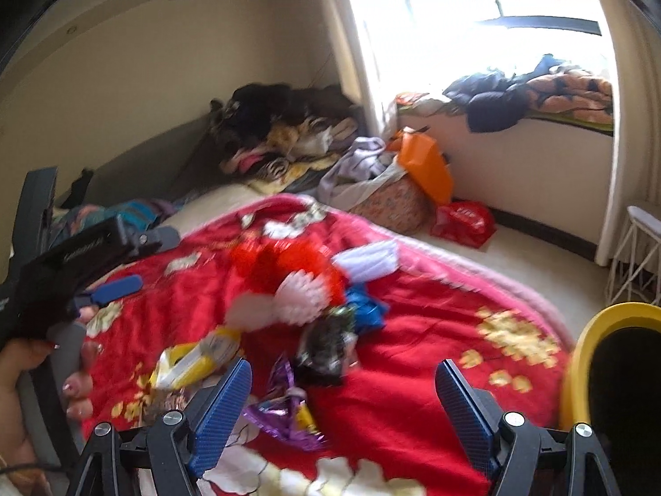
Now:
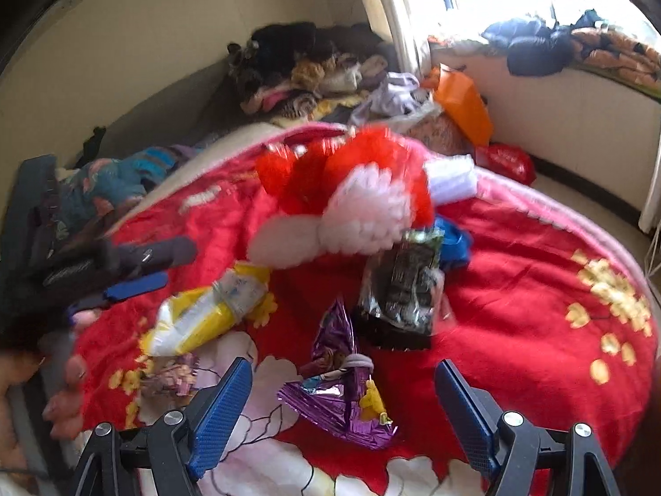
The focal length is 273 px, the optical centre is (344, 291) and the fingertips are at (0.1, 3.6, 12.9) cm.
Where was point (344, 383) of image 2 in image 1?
[287, 407]
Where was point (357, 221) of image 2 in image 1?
[290, 306]
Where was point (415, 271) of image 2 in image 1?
[336, 334]
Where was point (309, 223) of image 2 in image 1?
[267, 301]
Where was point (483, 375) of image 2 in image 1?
[380, 401]
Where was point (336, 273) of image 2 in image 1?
[284, 336]
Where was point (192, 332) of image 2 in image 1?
[185, 373]
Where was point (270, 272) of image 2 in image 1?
[241, 333]
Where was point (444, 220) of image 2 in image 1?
[363, 296]
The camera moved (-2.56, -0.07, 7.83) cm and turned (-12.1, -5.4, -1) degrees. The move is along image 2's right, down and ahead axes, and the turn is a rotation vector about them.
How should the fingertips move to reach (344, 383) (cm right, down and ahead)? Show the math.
Match in image 1: (287, 407)
Lens distortion: too large to triangulate
Estimated depth ≈ 12.2 cm
Right of the camera ≈ 0.0 cm
Down from the camera ≈ 4.3 cm
From the fingertips = (right, down, depth) - fingertips = (0.0, 4.3, 12.2) - (0.1, 3.6, 12.9) = (-0.1, 0.7, -0.7) cm
Is that point where the fingertips would close? yes
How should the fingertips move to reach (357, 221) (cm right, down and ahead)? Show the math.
Match in image 1: (290, 306)
Lens distortion: small
Corrected for the turn = (290, 306) rotated by (12.1, 5.4, 1) degrees = (316, 247)
Parallax in x = 316 - 357 = -41 px
Pixels from centre = 316 - 344 = -28 px
Depth = (focal length * move right - pixels from centre * move ahead) / parallax = (273 * (-2.56) - (-28) * 7.83) / (-41) = (-698.88 - (-219.24)) / (-41) = -479.64 / (-41) = 11.7 cm
Right of the camera = (x - centre x) * depth / focal length = (357 - 344) * 11.7 / 273 = 0.6 cm
Down from the camera = (y - centre y) * depth / focal length = (221 - 291) * 11.7 / 273 = -3.0 cm
From the fingertips = (right, down, depth) - fingertips = (0.6, -3.0, 11.7) - (0.1, 3.6, 12.9) = (0.5, -6.6, -1.2) cm
Is that point where the fingertips would close? no
